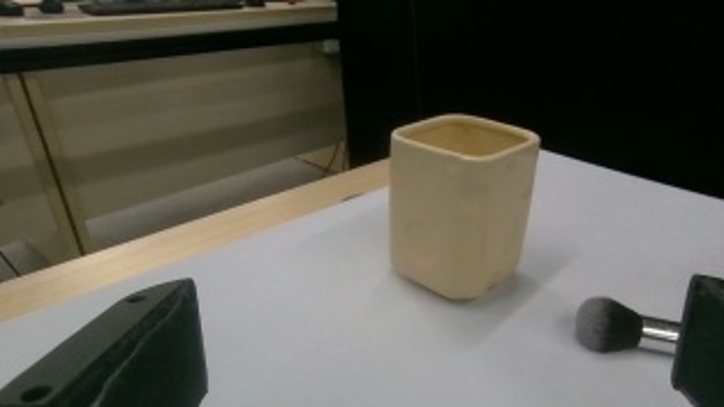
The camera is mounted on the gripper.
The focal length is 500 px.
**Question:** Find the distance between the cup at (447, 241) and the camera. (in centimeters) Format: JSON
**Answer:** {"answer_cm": 32.8}

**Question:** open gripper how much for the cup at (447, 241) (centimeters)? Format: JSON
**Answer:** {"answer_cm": 9.6}

